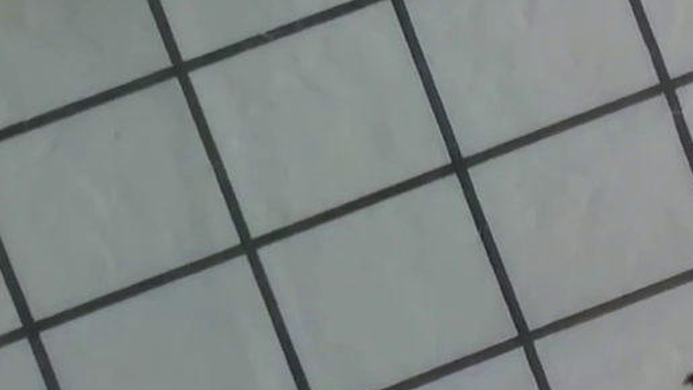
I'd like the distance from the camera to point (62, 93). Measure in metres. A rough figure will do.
0.25
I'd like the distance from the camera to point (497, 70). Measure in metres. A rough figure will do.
0.26
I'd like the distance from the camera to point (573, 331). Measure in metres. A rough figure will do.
0.26
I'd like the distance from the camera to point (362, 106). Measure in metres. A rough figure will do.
0.26
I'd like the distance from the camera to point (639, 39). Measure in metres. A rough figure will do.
0.27
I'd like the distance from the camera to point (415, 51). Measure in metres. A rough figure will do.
0.26
